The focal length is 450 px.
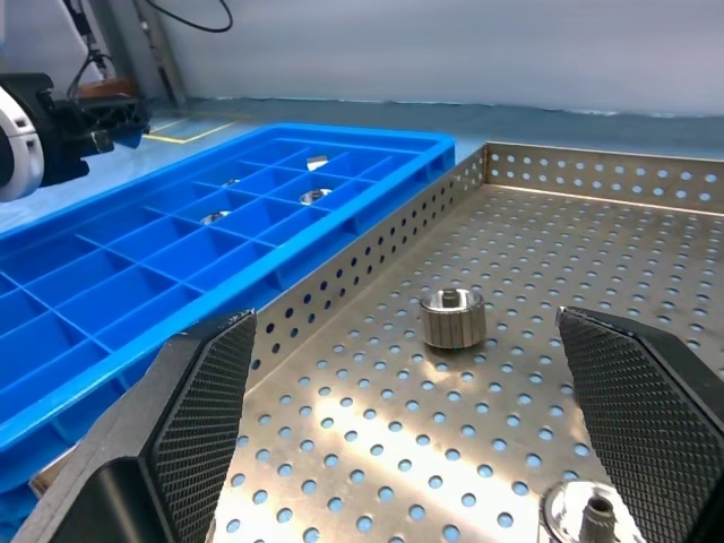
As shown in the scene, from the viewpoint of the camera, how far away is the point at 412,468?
0.211 m

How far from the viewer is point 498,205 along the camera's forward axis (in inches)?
16.79

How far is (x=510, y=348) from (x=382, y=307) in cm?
9.2

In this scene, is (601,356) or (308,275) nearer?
(601,356)

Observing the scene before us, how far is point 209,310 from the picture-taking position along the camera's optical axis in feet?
0.753

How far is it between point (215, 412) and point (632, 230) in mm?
384

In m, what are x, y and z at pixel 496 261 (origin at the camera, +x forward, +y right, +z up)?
(0.346, 0.111, 0.006)

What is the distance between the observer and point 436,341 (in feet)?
0.864

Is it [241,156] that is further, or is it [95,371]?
[241,156]

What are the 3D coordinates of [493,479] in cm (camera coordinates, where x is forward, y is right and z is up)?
(20.1, 6.4, -9.5)

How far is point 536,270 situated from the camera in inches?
12.98

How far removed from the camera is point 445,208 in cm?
40.8

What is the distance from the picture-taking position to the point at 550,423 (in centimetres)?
22.0

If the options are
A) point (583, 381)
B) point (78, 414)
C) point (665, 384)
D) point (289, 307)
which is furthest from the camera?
point (289, 307)

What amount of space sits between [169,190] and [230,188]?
6.4cm

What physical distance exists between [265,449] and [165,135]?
2.719 feet

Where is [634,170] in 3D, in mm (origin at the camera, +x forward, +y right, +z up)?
(382, 242, 86)

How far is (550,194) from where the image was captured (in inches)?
17.09

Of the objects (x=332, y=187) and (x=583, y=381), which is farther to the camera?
(x=332, y=187)

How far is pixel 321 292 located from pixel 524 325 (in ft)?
0.429

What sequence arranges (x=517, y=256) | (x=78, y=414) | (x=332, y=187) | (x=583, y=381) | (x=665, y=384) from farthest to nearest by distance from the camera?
1. (x=332, y=187)
2. (x=517, y=256)
3. (x=78, y=414)
4. (x=583, y=381)
5. (x=665, y=384)

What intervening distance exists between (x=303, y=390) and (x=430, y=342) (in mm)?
79

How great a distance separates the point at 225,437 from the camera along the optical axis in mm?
82
